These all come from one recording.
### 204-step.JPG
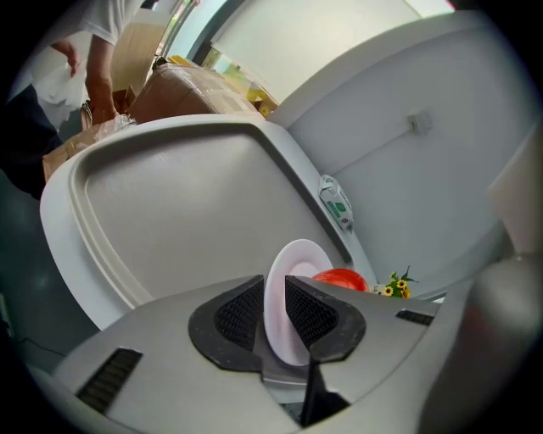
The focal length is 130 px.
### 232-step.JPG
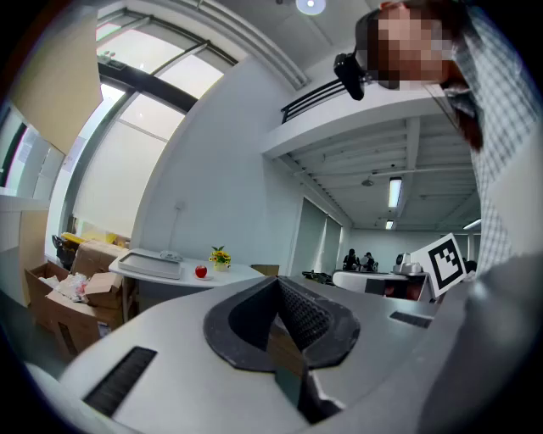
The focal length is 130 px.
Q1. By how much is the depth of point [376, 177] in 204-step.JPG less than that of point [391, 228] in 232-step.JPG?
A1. 3.184 meters

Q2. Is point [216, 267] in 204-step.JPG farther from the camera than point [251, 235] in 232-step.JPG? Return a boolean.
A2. False

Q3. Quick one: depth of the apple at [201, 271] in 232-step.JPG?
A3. 0.747 meters

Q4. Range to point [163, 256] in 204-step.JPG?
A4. 0.071 meters

